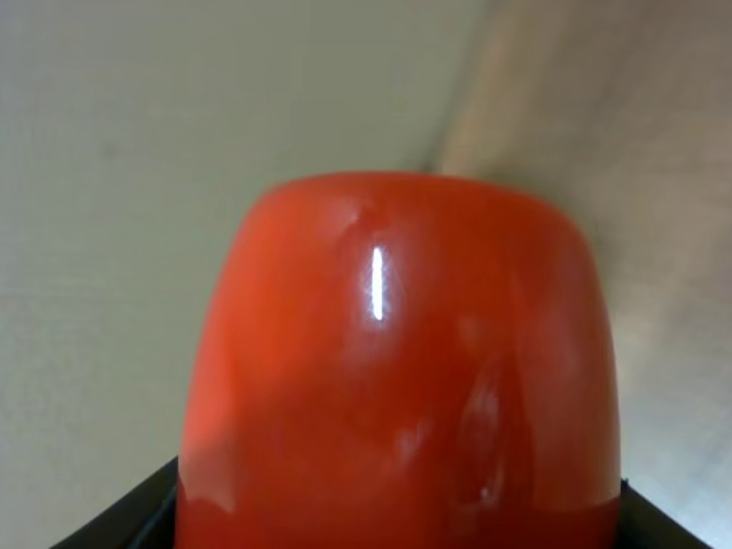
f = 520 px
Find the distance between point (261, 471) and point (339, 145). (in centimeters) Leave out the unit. 26.9
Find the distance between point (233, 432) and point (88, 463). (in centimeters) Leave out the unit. 31.3
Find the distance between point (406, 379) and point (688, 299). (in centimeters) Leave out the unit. 21.8
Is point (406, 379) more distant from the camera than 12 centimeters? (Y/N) N
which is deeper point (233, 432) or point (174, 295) point (174, 295)
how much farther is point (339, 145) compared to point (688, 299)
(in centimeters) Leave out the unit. 8.5
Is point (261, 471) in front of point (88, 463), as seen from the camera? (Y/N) Y
